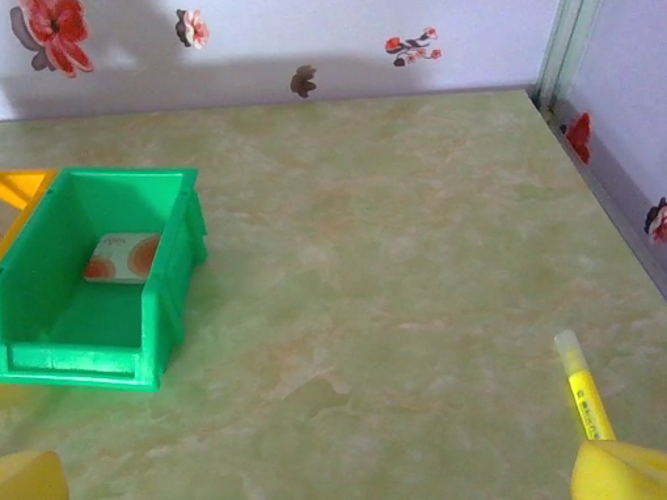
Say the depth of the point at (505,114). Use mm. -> roughly 630 mm
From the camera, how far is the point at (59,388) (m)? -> roughly 0.365 m
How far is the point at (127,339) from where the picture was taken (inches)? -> roughly 15.4 in
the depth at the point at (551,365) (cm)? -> roughly 37.8 cm
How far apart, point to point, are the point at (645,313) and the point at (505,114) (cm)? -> roughly 30.8 cm
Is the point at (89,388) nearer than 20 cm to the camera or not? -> no
